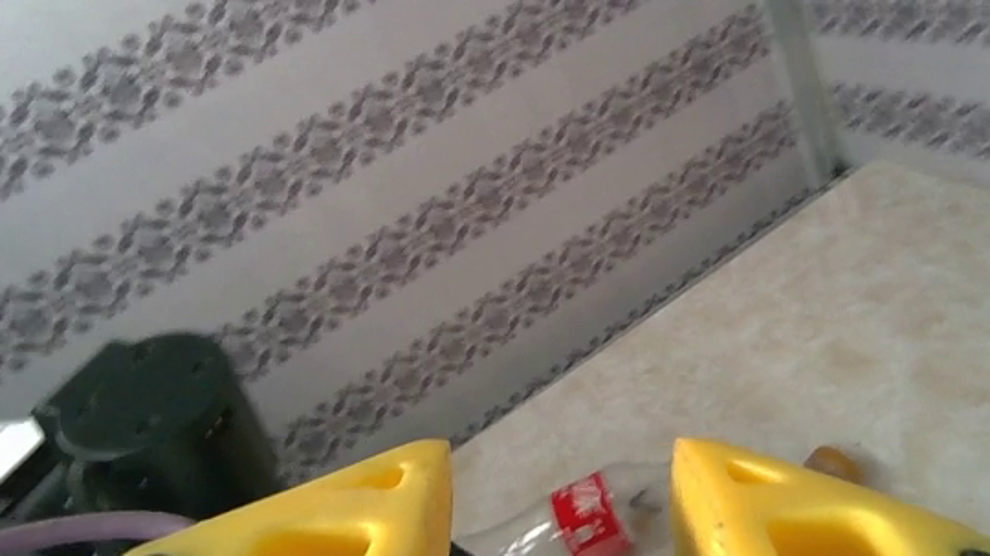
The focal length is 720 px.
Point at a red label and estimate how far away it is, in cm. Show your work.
Pixel: (594, 536)
Edge pixels: (561, 533), (613, 511)
Size in pixels = sqrt((613 - 561)^2 + (533 - 511)^2) = 56 px
Actual size ≈ 4.4 cm
Depth = focal length * actual size / size in pixels = 720 * 4.4 / 56 = 56.6 cm
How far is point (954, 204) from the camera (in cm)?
76.6
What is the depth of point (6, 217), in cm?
60.0
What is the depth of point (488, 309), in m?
0.817
